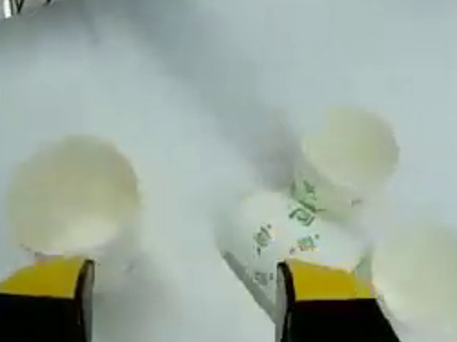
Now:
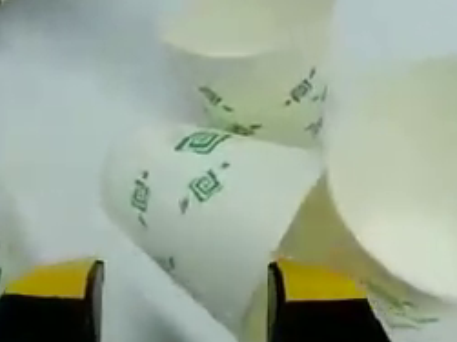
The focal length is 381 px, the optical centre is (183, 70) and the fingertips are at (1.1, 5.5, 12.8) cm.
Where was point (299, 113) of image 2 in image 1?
[347, 211]
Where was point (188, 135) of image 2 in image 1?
[295, 209]
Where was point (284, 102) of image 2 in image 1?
[345, 205]
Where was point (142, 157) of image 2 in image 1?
[268, 213]
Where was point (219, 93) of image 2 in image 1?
[316, 188]
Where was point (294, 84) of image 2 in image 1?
[354, 198]
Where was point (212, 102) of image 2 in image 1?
[306, 190]
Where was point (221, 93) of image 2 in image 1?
[317, 188]
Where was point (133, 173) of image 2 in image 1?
[259, 222]
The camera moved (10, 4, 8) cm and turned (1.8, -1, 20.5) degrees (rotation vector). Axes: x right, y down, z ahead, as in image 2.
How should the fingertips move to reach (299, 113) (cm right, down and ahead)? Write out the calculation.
Same point in image 1: (347, 211)
Lens distortion: too large to triangulate
Estimated depth ≈ 15.4 cm
Right of the camera ≈ 4.9 cm
Down from the camera ≈ 1.8 cm
From the fingertips = (right, down, depth) − fingertips = (4.9, 1.8, 15.4) − (1.1, 5.5, 12.8) = (3.8, -3.7, 2.6) cm
Is that point where the fingertips would close? no
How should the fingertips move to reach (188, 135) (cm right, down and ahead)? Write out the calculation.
Same point in image 1: (295, 209)
Lens distortion: too large to triangulate
Estimated depth ≈ 14.1 cm
Right of the camera = (x − centre x) × depth / focal length = (188 − 183) × 14.1 / 381 = 0.2 cm
Down from the camera = (y − centre y) × depth / focal length = (135 − 70) × 14.1 / 381 = 2.4 cm
From the fingertips = (right, down, depth) − fingertips = (0.2, 2.4, 14.1) − (1.1, 5.5, 12.8) = (-0.9, -3.1, 1.3) cm
Is that point where the fingertips would close? no
